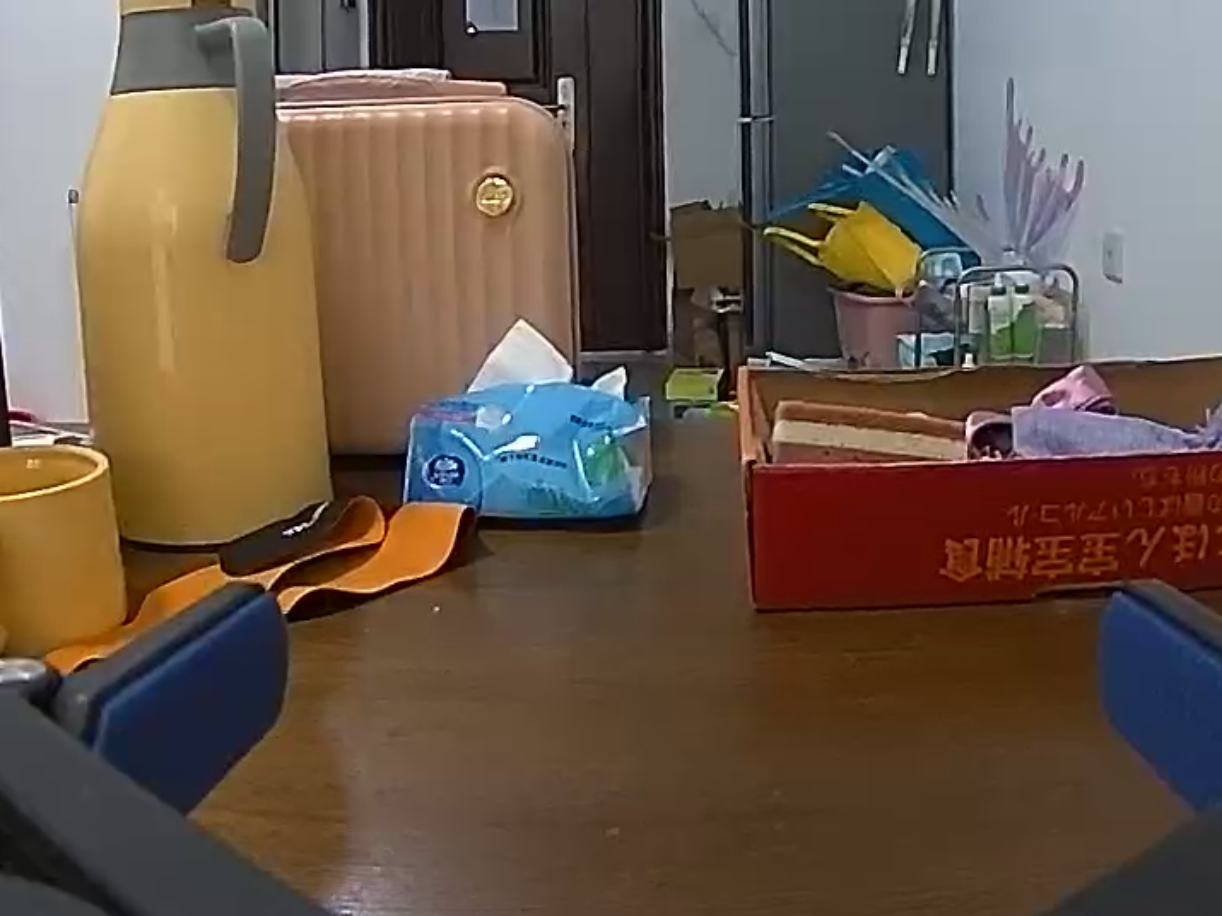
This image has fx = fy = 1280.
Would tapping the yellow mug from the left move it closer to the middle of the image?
yes
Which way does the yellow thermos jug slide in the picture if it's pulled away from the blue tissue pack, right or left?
left
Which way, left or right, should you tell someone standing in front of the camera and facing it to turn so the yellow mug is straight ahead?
right
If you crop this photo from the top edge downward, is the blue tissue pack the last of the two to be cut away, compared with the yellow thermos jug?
yes
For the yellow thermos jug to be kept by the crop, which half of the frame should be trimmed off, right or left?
right
